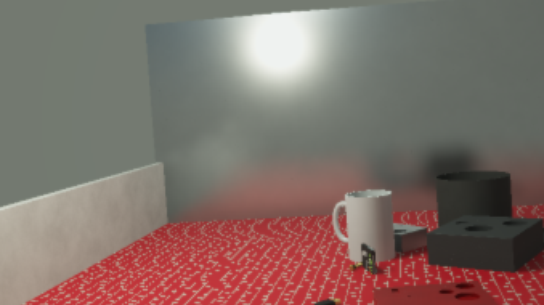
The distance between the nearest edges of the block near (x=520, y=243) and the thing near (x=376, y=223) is 78 mm.
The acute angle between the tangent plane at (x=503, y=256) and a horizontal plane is 90 degrees.
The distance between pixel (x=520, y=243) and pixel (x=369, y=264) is 245 mm.
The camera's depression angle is 4 degrees.
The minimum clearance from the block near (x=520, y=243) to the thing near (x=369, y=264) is 97 mm.
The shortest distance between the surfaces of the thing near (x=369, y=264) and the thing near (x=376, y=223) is 29 mm.
